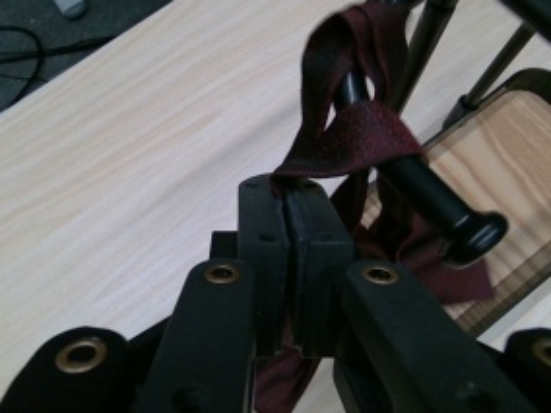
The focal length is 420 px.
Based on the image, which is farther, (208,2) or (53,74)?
(53,74)

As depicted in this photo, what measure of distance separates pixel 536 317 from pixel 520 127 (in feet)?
0.391

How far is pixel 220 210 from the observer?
282 mm

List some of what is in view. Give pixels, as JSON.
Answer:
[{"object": "dark maroon fabric bow tie", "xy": [352, 136]}]

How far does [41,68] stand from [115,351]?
130.2cm

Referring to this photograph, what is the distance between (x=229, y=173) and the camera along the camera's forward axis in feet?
0.956

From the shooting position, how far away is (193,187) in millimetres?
289

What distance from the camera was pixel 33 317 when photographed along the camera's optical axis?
26.1cm

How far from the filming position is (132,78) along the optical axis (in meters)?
0.324

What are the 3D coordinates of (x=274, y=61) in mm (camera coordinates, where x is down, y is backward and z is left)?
(-111, -323, 1)

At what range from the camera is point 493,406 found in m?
0.051

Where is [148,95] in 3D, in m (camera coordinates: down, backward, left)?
(-0.085, -0.318, 0.098)

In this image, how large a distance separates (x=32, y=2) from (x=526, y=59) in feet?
4.525

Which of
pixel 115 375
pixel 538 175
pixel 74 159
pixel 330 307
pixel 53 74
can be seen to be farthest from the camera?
pixel 53 74

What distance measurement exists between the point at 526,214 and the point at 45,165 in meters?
0.325

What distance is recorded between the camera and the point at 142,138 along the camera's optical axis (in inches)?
11.97

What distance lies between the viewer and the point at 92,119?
31.2 cm

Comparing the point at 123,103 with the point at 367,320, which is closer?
the point at 367,320
